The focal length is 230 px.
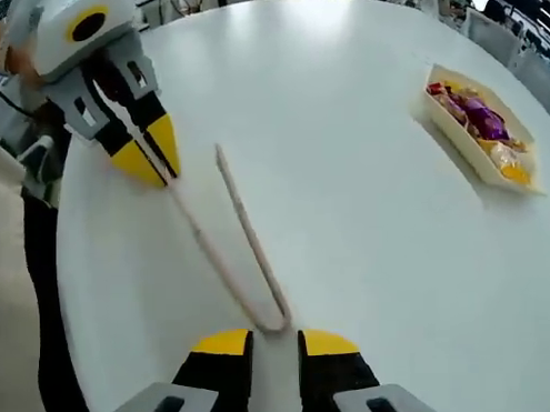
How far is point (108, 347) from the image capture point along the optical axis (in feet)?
0.372

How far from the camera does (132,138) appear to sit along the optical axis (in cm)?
14.5

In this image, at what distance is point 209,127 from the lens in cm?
20.3

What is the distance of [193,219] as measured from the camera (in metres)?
0.158

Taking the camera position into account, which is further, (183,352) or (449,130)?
(449,130)

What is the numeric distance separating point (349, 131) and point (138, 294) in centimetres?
21.2

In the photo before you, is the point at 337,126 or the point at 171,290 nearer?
the point at 171,290

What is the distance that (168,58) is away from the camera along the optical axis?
30.0cm

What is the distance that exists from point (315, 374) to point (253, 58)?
12.96 inches

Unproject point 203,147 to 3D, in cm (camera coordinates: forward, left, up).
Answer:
(19.1, 6.1, 5.1)

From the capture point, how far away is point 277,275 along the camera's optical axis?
0.451 feet

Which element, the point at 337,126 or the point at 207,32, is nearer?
the point at 337,126

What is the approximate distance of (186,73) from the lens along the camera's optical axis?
0.262 m

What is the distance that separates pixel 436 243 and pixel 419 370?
0.090 meters

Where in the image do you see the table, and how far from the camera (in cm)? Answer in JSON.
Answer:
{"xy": [383, 247], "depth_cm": 14.2}

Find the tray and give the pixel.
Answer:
(478,141)

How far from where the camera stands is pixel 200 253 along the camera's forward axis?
14.6 cm

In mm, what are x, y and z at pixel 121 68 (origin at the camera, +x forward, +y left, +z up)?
(126, 114, 106)

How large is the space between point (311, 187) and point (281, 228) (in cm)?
3.8
